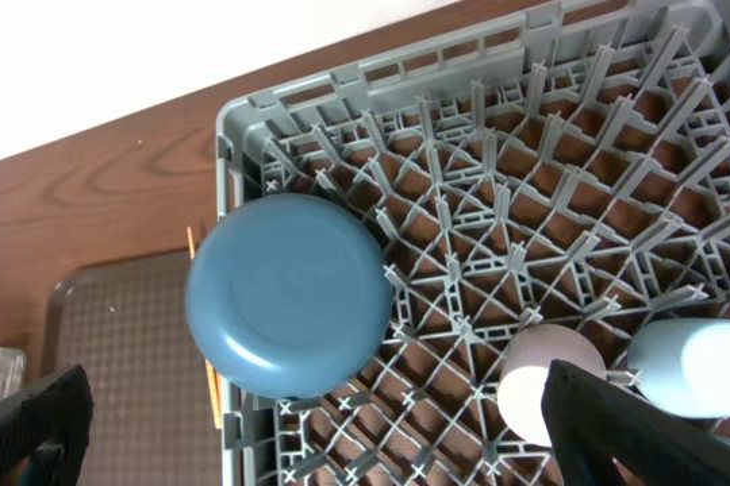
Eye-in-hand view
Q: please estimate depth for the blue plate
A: 37.9 cm
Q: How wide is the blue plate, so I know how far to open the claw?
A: 18.3 cm
